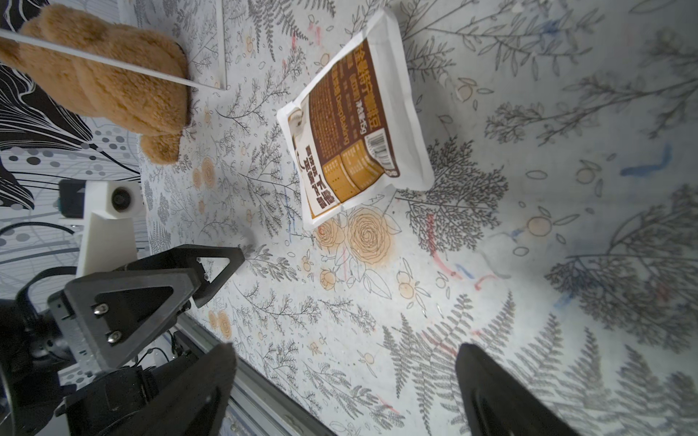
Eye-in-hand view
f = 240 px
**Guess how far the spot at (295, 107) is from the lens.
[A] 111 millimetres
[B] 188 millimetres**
[B]

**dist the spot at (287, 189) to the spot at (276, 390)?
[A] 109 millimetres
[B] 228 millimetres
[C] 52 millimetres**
[B]

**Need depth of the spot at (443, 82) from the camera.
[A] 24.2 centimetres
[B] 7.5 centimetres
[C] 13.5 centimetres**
[C]

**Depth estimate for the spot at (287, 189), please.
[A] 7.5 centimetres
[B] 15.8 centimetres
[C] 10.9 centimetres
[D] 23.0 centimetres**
[D]

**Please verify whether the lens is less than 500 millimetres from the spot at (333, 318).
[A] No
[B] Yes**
[B]

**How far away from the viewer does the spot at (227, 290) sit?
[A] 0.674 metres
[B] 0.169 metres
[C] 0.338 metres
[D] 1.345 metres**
[C]

